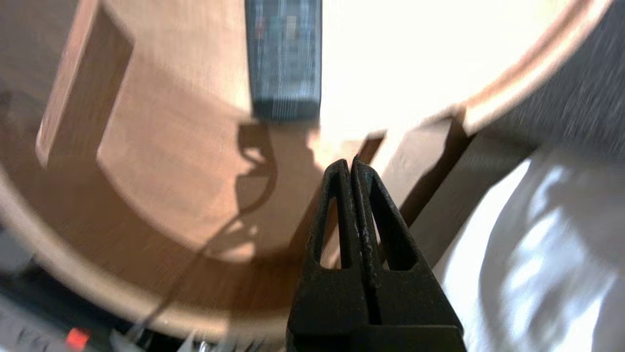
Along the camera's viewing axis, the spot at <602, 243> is 32.9 cm out.
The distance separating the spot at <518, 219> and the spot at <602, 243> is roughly 12.1 cm.
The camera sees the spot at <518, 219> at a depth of 44.9 cm.
